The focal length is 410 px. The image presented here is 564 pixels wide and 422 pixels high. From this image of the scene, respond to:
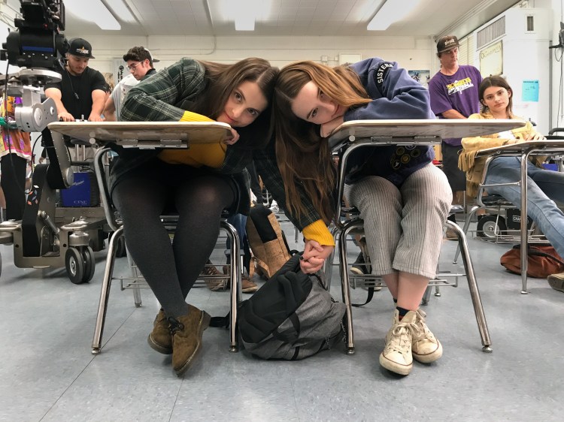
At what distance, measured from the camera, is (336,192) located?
48.5 inches

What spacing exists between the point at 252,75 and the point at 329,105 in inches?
8.7

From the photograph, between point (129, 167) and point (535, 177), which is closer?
point (129, 167)

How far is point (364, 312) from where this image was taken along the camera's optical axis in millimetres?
1547

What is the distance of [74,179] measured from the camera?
2469 millimetres

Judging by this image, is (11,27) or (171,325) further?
(11,27)

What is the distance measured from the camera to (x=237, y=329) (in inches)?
47.6

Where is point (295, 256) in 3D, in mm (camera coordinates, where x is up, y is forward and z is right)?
(-139, 1242, 40)

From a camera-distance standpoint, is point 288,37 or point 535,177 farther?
point 288,37

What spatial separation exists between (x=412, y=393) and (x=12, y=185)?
8.61 feet

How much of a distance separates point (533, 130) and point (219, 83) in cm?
192

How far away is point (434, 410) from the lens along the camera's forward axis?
0.87 m

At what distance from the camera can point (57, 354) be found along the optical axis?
3.79ft

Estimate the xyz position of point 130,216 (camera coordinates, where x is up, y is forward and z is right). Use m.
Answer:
(-0.01, 1.03, -0.39)

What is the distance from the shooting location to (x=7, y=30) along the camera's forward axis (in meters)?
5.73

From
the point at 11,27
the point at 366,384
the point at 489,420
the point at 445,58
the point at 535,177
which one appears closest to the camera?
the point at 489,420

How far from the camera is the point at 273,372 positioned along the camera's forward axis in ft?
3.43

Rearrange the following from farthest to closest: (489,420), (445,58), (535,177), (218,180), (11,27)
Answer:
(11,27) > (445,58) > (535,177) > (218,180) > (489,420)

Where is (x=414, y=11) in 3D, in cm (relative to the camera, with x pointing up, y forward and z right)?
(324, 657, 215)

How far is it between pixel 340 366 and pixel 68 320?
39.3 inches

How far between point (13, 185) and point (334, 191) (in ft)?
7.40

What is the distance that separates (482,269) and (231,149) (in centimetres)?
172

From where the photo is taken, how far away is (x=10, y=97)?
2217 millimetres
